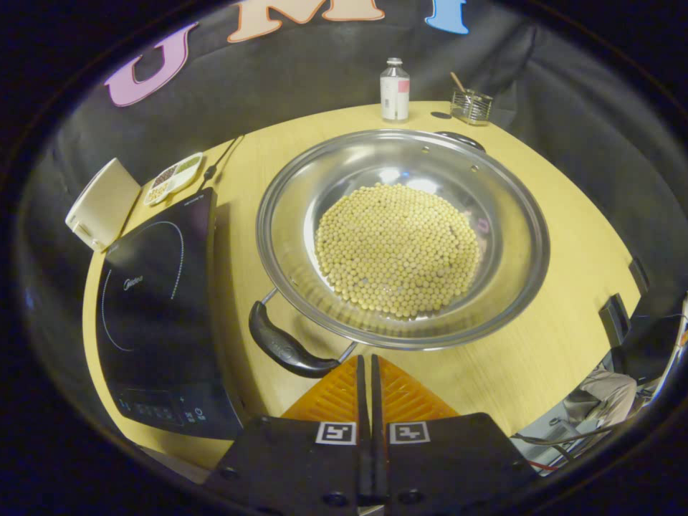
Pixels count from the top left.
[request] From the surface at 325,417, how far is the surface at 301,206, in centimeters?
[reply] 23.4 centimeters
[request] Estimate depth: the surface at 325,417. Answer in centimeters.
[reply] 7.7 centimeters
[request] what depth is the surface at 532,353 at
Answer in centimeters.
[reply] 15.8 centimeters
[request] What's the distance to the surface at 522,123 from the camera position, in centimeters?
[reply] 54.3 centimeters
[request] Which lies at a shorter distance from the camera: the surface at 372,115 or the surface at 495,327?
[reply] the surface at 495,327
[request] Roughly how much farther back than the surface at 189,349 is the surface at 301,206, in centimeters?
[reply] 9.9 centimeters
